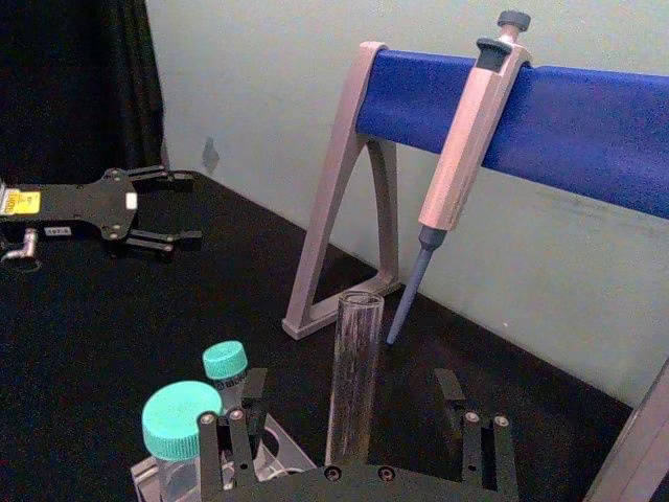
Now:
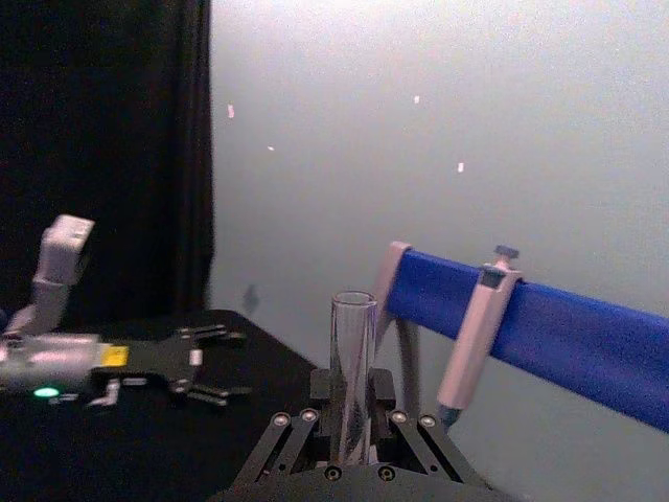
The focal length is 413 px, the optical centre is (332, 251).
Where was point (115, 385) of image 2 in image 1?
[31, 235]
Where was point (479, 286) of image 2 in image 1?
[474, 70]
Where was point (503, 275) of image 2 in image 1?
[507, 52]
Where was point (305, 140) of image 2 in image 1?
out of view
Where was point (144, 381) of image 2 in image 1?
[69, 230]
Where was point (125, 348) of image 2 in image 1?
[38, 193]
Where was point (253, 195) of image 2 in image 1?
[196, 24]
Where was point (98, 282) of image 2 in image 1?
[32, 147]
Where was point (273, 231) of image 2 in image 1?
[224, 69]
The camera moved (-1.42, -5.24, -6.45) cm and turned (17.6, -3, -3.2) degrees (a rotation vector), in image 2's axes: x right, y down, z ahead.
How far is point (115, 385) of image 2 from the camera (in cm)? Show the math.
Same point in image 1: (31, 235)
Lens distortion: small
Corrected for the turn = (31, 235) rotated by (-17.6, 3, 3.2) degrees = (53, 346)
Shift in x = 53 - 115 = -62 px
Pixels from centre = 53 - 332 = -279 px
Depth = (focal length × move right - pixels from centre × move ahead) / shift = (413 × (-1.42) - (-279) × (-6.45)) / (-62) = (-586.46 - 1799.55) / (-62) = -2386.01 / (-62) = 38.5 cm
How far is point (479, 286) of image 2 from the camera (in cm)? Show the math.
Same point in image 1: (474, 70)
Lens distortion: small
Corrected for the turn = (474, 70) rotated by (-17.6, 3, 3.2) degrees = (493, 213)
Shift in y = 213 - 286 = -73 px
Pixels from centre = 213 - 251 = -38 px
Depth = (focal length × move down - pixels from centre × move ahead) / shift = (413 × (-5.24) - (-38) × (-6.45)) / (-73) = (-2164.12 - 245.1) / (-73) = -2409.22 / (-73) = 33.0 cm
